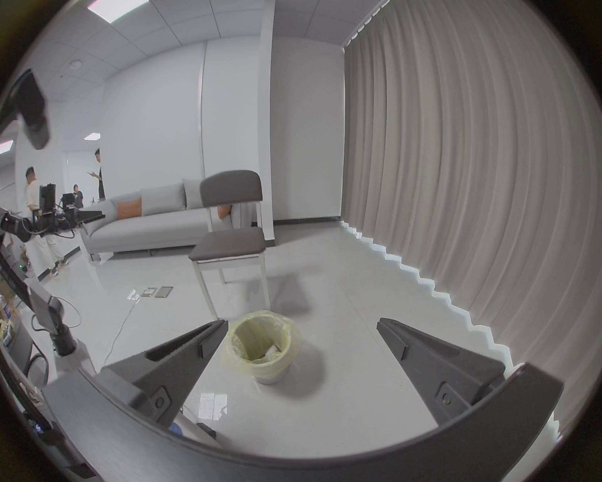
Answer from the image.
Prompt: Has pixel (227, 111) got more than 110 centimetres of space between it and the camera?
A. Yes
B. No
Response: A.

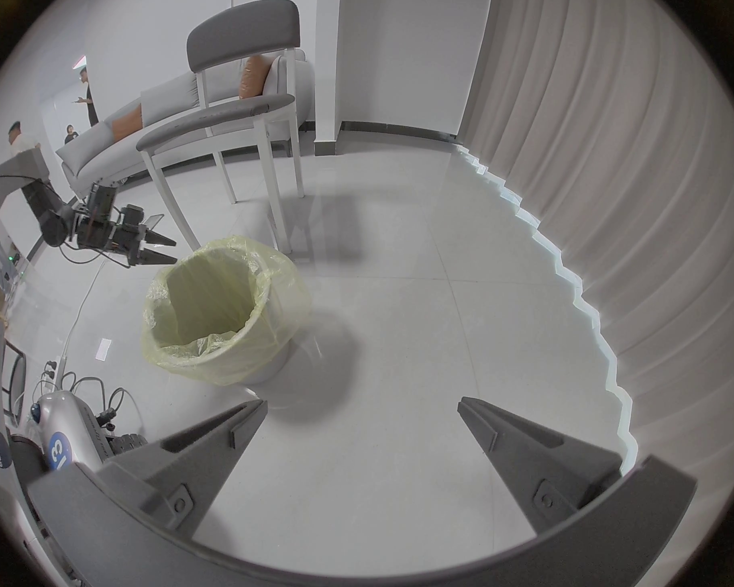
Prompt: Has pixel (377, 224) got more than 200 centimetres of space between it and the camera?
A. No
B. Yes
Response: A.

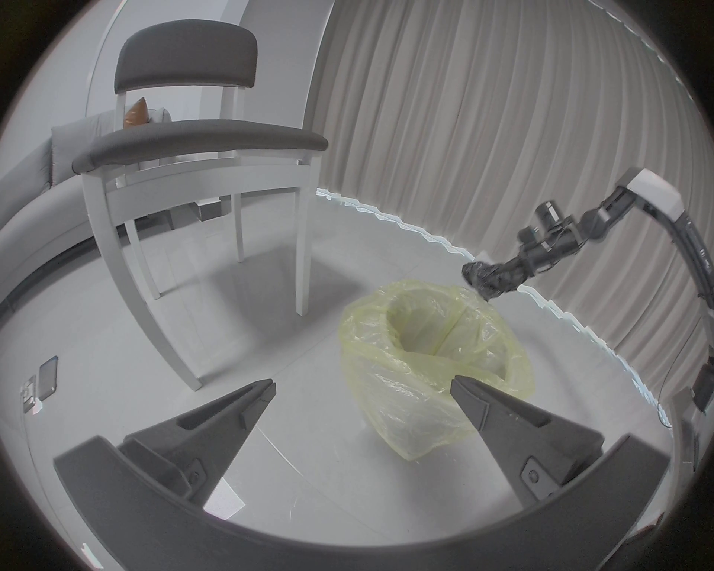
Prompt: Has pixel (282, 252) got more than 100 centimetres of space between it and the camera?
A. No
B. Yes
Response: A.

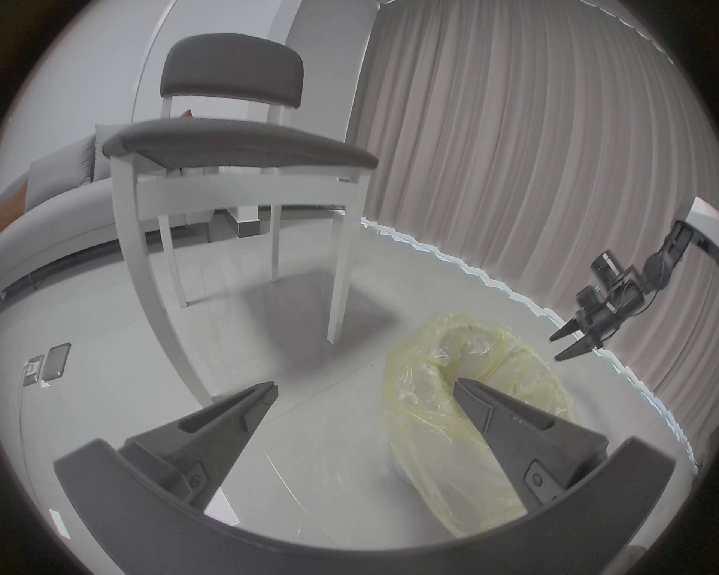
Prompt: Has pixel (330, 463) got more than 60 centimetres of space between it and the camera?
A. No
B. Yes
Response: A.

